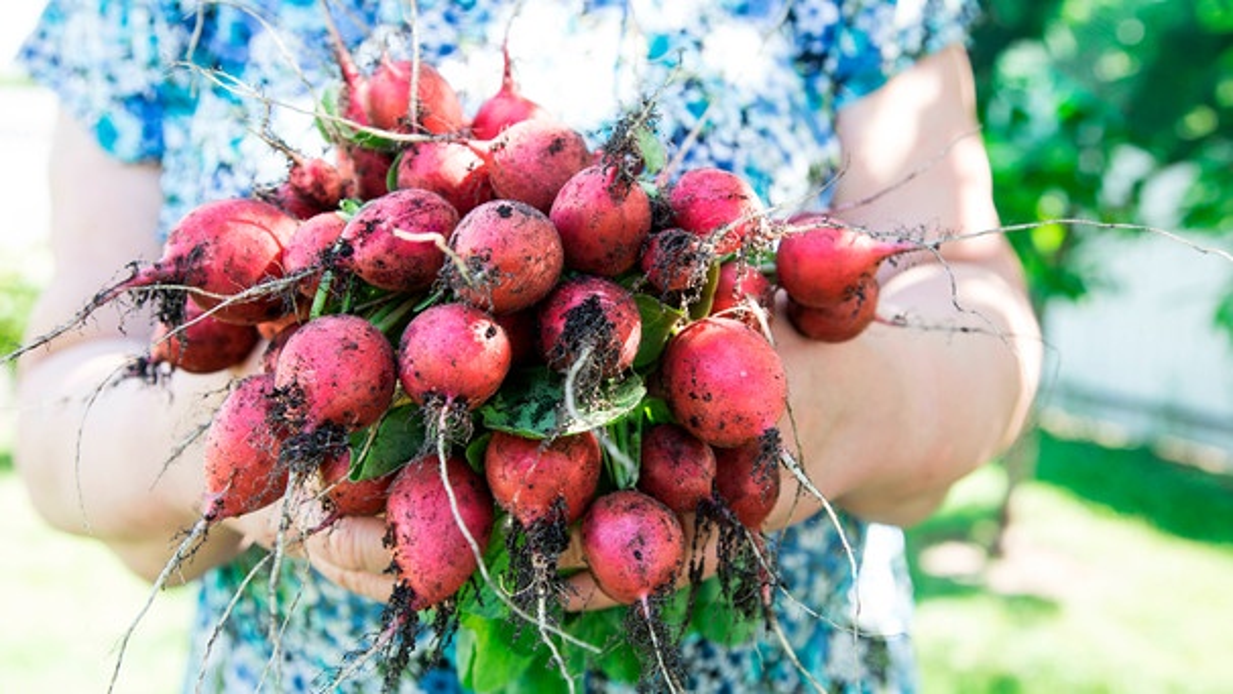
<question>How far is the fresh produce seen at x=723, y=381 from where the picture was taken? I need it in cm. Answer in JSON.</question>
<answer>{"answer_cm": 43.2}</answer>
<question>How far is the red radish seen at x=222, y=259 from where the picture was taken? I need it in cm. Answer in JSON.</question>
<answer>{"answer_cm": 45.6}</answer>
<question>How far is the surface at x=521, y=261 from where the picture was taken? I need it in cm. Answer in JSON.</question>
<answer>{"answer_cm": 42.1}</answer>
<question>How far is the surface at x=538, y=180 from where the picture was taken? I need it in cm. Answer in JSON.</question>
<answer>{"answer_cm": 45.4}</answer>
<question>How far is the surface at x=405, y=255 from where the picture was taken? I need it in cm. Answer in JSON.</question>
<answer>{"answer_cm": 43.3}</answer>
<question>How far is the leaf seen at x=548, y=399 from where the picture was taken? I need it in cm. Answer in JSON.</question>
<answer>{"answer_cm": 43.3}</answer>
